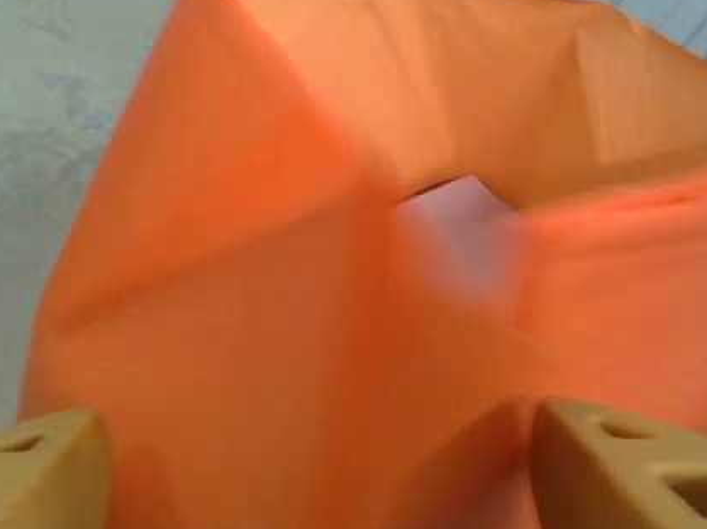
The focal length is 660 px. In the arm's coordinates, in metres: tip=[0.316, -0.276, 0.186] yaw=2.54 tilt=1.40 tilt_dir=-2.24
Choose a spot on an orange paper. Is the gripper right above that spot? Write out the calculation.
Orange paper: at (312, 402)
Spot straight below the gripper: (314, 431)
Gap right in the image ≈ -0.004 m
Gap up in the image ≈ -0.003 m
Image right, in the arm's axes = (cos(yaw), sin(yaw)) = (cos(2.54), sin(2.54)) = (-0.824, 0.566)
Image up, in the arm's axes = (-sin(yaw), cos(yaw)) = (-0.566, -0.824)
Move = gap right × image right + gap up × image up = -0.004 × (-0.824, 0.566) + (-0.003) × (-0.566, -0.824) = (0.005, 0.000) m
Target = tip + move = (0.316, -0.276) + (0.005, 0.000) = (0.321, -0.276) m
Length of the move = √(0.005² + 0.000²) = 0.005 m
Lined up (within 0.02 m)? 0.005 < 0.02, so yes
